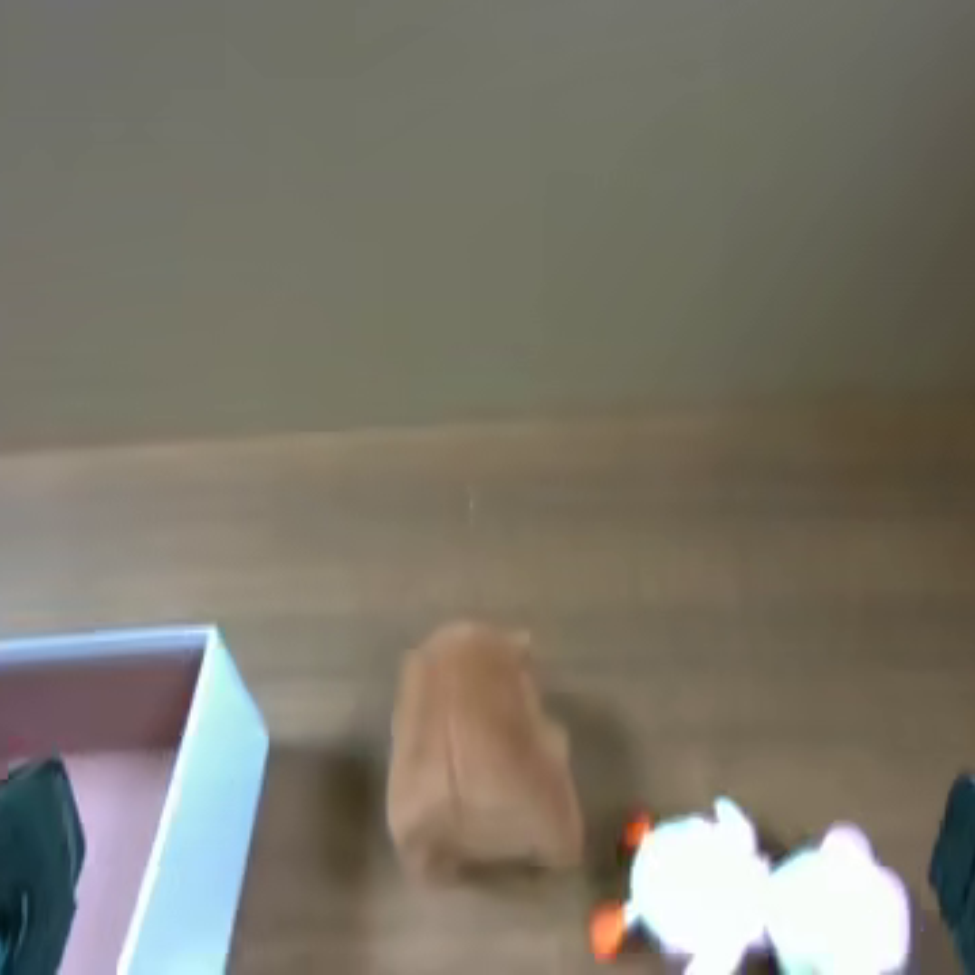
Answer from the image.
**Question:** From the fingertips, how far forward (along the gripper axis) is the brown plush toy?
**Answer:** Something like 19.8 cm.

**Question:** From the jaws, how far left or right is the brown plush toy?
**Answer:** 1.8 cm left, more or less.

